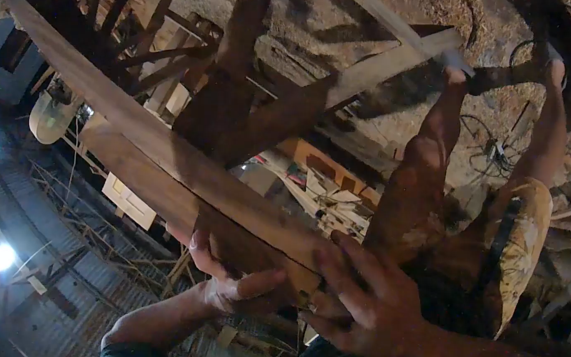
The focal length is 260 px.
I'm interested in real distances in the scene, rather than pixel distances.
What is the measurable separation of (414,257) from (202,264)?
35.5 cm

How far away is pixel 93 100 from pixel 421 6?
2.934ft

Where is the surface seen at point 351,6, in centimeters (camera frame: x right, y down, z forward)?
(26.3, -67.8, 81.9)

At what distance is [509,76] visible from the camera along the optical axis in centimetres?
58.3

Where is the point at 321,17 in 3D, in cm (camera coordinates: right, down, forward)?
(15.7, -70.3, 95.4)

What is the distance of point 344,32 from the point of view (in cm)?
97.7

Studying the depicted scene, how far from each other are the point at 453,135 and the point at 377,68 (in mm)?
332

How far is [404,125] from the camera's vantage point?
1.357 metres

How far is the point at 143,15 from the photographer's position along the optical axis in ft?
7.031

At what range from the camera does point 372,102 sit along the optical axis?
4.132 ft

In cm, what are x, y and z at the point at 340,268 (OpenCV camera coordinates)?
(5.0, 8.3, 22.2)

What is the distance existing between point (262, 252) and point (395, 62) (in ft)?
1.637

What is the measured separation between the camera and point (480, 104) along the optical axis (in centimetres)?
78.2

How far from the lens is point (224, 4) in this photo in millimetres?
1260

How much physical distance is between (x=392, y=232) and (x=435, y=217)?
0.099 m

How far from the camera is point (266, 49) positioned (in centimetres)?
148.9

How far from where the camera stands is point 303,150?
5.350 feet
